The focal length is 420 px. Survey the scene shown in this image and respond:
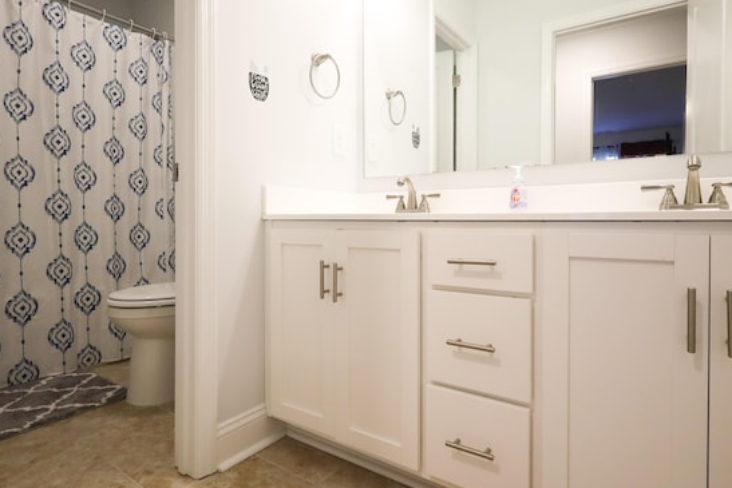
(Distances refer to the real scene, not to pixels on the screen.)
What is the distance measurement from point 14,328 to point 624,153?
2747 millimetres

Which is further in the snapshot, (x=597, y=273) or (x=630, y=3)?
(x=630, y=3)

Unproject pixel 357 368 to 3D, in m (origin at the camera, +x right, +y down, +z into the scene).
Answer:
(-0.03, 0.38, 1.29)

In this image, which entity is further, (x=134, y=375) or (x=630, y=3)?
(x=134, y=375)

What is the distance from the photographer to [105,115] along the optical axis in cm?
238

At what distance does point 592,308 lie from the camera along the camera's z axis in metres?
0.92

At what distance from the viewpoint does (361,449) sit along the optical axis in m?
1.27

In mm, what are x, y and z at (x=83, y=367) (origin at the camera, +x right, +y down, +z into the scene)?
(-1574, 687, 2309)

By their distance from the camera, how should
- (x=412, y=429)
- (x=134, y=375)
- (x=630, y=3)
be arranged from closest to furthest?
(x=412, y=429) < (x=630, y=3) < (x=134, y=375)

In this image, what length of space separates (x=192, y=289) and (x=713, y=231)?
4.32 ft

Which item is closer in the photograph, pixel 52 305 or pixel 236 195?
pixel 236 195

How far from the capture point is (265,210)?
5.04ft

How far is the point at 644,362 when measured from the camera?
87 cm

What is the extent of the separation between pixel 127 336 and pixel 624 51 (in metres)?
2.81

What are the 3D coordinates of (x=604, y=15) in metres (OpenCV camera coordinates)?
(0.79, -0.75, 1.44)

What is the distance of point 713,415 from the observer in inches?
31.8

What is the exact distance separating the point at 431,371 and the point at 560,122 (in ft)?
3.23

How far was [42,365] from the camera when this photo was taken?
2.15m

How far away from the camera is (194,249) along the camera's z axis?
131cm

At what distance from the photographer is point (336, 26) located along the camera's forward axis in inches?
72.9

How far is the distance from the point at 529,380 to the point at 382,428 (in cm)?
47

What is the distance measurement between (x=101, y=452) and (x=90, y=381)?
806mm

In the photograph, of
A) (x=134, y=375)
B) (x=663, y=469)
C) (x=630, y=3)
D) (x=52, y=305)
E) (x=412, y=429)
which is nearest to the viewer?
(x=663, y=469)
